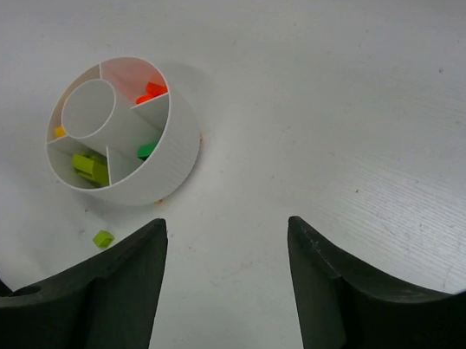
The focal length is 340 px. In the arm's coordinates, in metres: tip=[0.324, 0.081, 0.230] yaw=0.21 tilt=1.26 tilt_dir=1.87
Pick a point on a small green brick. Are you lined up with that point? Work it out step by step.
Small green brick: pixel (103, 238)
Where the gripper would land if lowered vertically: (295, 274)
Offset right in the picture ~ -0.217 m
Offset up in the picture ~ 0.047 m
Picture right, in the arm's axes = (cos(yaw), sin(yaw)) = (cos(0.21), sin(0.21)) = (0.978, 0.208)
Picture up, in the arm's axes = (-sin(yaw), cos(yaw)) = (-0.208, 0.978)
Move = offset right * picture right + offset up * picture up = -0.217 * (0.978, 0.208) + 0.047 * (-0.208, 0.978) = (-0.222, 0.001) m
Target = tip + move = (0.324, 0.081) + (-0.222, 0.001) = (0.102, 0.082) m
Distance to move = sqrt((-0.222)**2 + 0.001**2) = 0.222 m
Lined up (within 0.02 m)? 0.222 >= 0.02, so no
